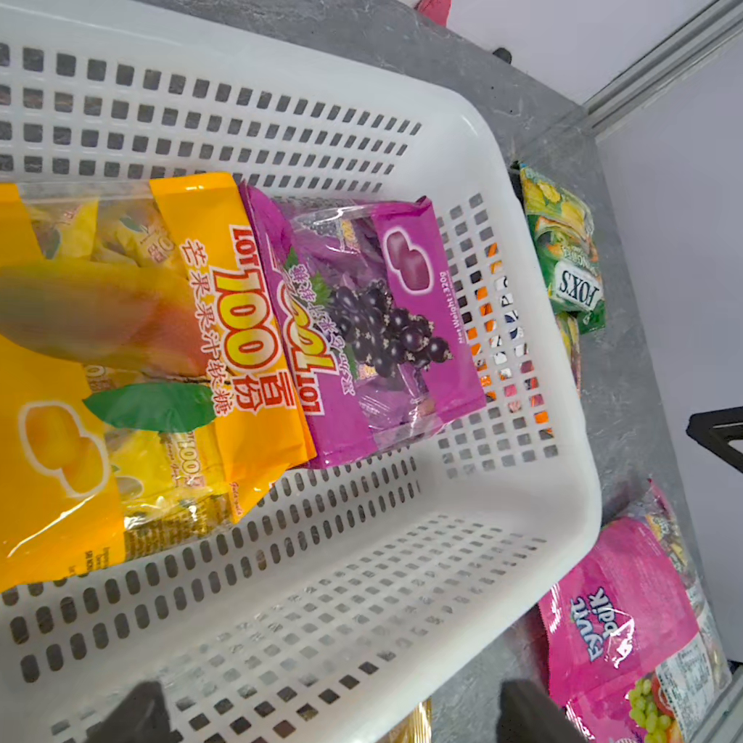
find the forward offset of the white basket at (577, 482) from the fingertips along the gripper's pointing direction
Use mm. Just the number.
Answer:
191
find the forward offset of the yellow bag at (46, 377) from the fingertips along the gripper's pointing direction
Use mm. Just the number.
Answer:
97
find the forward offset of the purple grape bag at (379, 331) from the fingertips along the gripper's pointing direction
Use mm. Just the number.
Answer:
204
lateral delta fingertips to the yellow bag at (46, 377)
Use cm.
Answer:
left: 9.8
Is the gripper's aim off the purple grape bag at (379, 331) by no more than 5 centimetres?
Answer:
yes
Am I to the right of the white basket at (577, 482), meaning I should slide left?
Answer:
no
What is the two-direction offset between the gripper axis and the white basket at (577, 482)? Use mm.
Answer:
right: 153, down: 75
